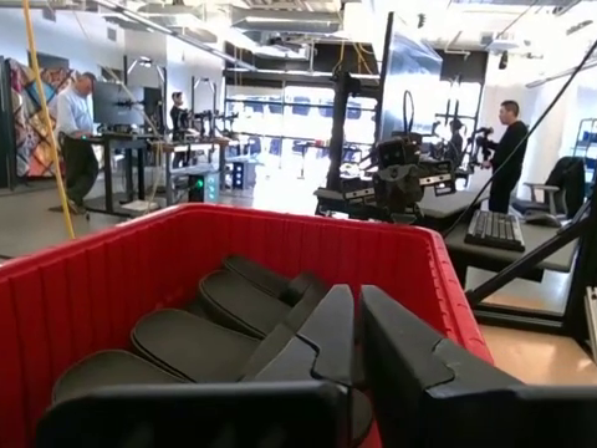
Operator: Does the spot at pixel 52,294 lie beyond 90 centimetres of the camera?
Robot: No
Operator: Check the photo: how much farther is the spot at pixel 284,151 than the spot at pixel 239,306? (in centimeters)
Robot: 530.1
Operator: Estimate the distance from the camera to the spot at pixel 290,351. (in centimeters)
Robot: 6.8
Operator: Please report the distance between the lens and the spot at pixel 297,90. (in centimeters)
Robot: 583.9
